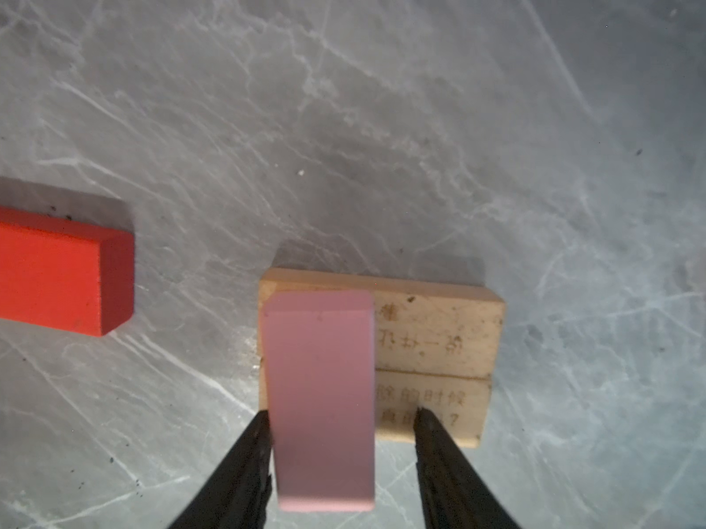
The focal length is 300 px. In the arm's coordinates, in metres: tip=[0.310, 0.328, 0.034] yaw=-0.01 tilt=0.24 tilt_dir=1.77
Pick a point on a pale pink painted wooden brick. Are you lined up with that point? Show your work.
Pale pink painted wooden brick: pixel (320, 398)
Going straight down, the gripper lands at: (341, 426)
Offset right in the picture: about -0.005 m
Offset up in the picture: about 0.017 m
Picture right, in the arm's axes = (cos(yaw), sin(yaw)) = (cos(-0.01), sin(-0.01)) = (1.000, -0.010)
Picture up, in the arm's axes = (-sin(yaw), cos(yaw)) = (0.010, 1.000)
Move = offset right * picture right + offset up * picture up = -0.005 * (1.000, -0.010) + 0.017 * (0.010, 1.000) = (-0.005, 0.017) m
New position = tip + move = (0.310, 0.328) + (-0.005, 0.017) = (0.305, 0.345) m
Length of the move = sqrt((-0.005)^2 + 0.017^2) = 0.018 m
Lined up (within 0.02 m)? 0.018 < 0.02, so yes
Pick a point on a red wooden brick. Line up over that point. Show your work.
Red wooden brick: pixel (22, 270)
Going straight down, the gripper lands at: (341, 426)
Offset right in the picture: about -0.095 m
Offset up in the picture: about 0.047 m
Picture right, in the arm's axes = (cos(yaw), sin(yaw)) = (cos(-0.01), sin(-0.01)) = (1.000, -0.010)
Picture up, in the arm's axes = (-sin(yaw), cos(yaw)) = (0.010, 1.000)
Move = offset right * picture right + offset up * picture up = -0.095 * (1.000, -0.010) + 0.047 * (0.010, 1.000) = (-0.095, 0.048) m
New position = tip + move = (0.310, 0.328) + (-0.095, 0.048) = (0.215, 0.376) m
Length of the move = sqrt((-0.095)^2 + 0.048^2) = 0.106 m
Lined up already (within 0.02 m)? 0.106 >= 0.02, so no
